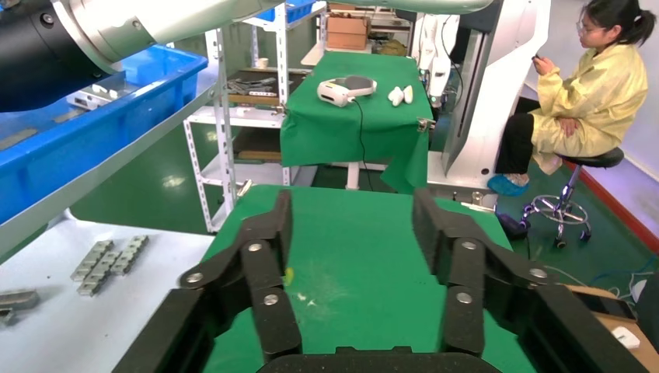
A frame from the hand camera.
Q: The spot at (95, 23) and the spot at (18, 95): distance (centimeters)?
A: 10.5
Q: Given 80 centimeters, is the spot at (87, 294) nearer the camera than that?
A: yes
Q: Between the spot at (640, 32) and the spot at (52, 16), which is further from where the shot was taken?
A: spot at (640, 32)
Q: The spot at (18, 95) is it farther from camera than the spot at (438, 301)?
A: no
